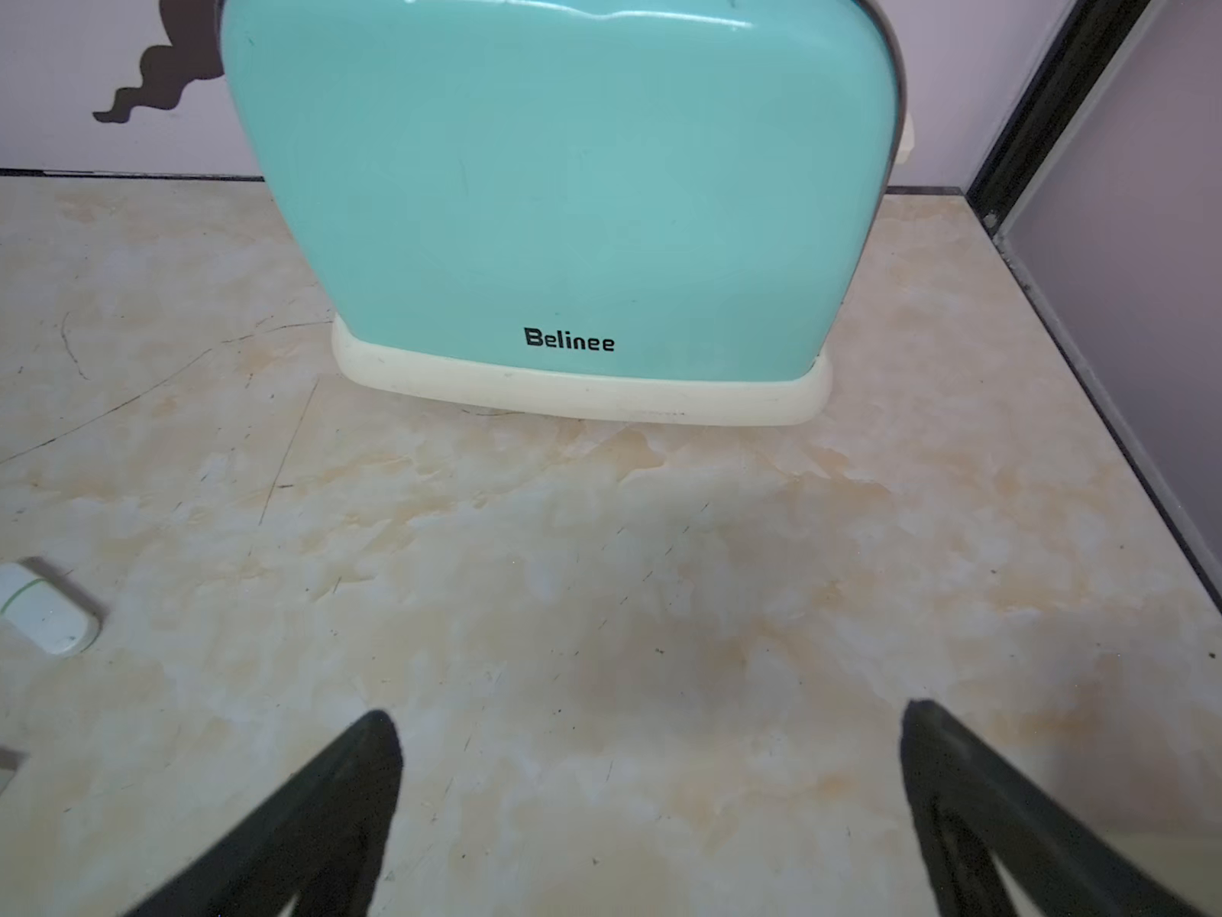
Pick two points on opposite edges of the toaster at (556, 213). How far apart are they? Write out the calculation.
Actual size ~ 24.2 cm
Edge pixels: (281, 213), (876, 213)
Size in the image = 876 - 281 = 595 px
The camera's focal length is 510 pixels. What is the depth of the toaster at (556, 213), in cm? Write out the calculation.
Depth = focal length * actual size / size in the image = 510 * 24.2 / 595 = 20.7 cm
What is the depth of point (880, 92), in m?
0.17
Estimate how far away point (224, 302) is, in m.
0.33
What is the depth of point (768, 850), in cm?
19.7
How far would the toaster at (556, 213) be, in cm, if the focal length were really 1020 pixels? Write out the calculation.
Depth = focal length * actual size / size in the image = 1020 * 24.2 / 595 = 41.5 cm
